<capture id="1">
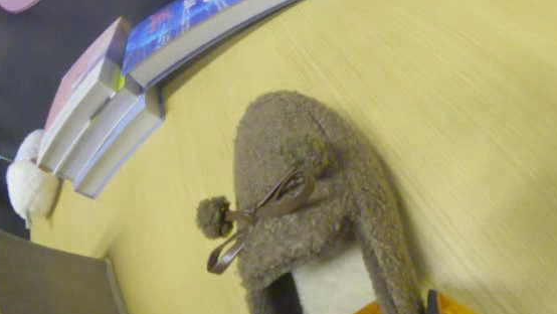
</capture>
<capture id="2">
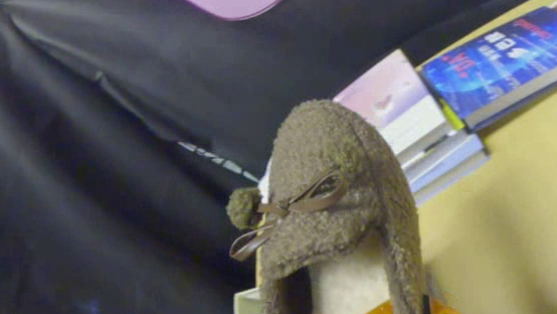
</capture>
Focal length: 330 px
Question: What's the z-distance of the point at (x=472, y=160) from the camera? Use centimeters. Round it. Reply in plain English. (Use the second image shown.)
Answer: From where the picture was taken, the point at (x=472, y=160) is about 39 centimeters away.

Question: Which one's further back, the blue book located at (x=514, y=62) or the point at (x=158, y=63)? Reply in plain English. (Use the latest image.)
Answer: Between the point at (x=158, y=63) and the blue book located at (x=514, y=62), the one that lies farther from the camera is the point at (x=158, y=63).

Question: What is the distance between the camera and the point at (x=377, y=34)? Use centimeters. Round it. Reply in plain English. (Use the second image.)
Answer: Measured from the camera, the point at (x=377, y=34) is 75 centimeters away.

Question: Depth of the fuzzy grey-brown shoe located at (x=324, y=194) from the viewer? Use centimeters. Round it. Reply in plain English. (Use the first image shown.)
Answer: From where the picture was taken, the fuzzy grey-brown shoe located at (x=324, y=194) is about 16 centimeters away.

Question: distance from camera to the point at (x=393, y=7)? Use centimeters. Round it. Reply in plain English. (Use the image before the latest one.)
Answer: The distance from the camera to the point at (x=393, y=7) is 30 centimeters.

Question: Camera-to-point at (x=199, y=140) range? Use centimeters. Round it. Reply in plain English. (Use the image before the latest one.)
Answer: The camera's distance to the point at (x=199, y=140) comes out to 34 centimeters.

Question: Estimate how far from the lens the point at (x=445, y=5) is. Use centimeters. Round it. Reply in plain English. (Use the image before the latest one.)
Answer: The point at (x=445, y=5) sits 27 centimeters from the camera.

